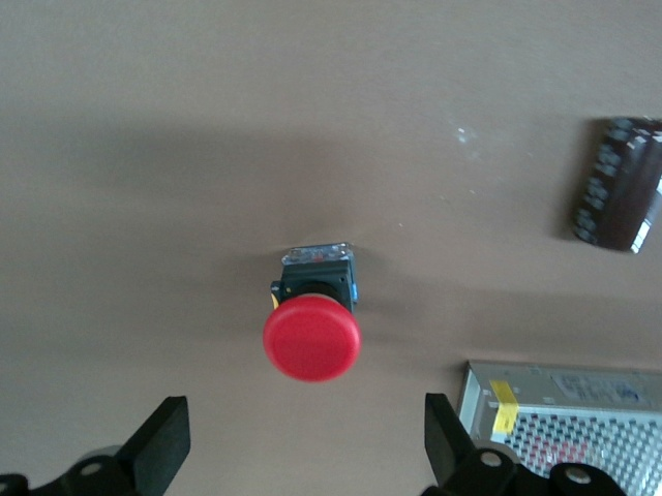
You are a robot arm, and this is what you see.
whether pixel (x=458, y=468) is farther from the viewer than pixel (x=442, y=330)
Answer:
Nope
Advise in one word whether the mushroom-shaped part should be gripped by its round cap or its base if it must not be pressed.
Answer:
base
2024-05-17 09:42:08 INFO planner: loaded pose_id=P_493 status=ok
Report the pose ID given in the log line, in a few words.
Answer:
P_493
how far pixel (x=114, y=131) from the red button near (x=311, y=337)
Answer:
14.5cm
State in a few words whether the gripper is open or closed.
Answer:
it is open
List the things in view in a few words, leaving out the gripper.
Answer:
red push button, dark cylinder, perforated metal box
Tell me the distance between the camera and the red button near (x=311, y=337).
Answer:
15.4cm
